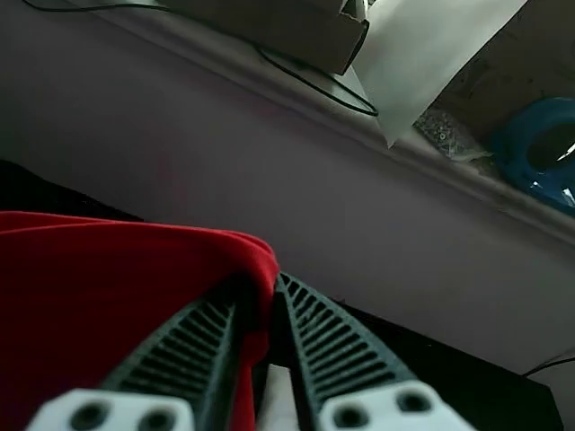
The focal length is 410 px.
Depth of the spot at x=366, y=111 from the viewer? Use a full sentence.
The range from the camera to the spot at x=366, y=111 is 39.9 centimeters.

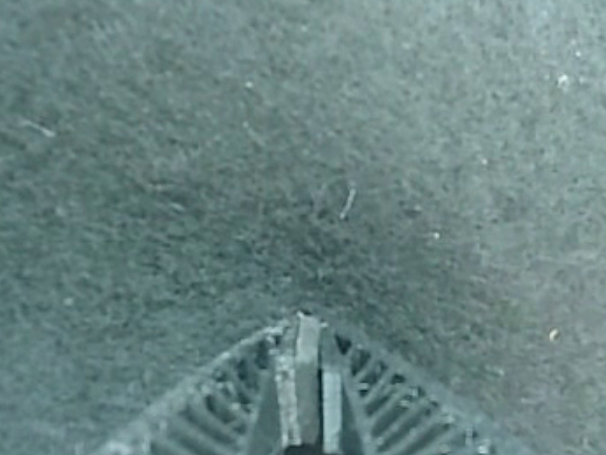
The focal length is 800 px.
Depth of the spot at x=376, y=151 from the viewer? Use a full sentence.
The range from the camera to the spot at x=376, y=151 is 13.4 centimeters.

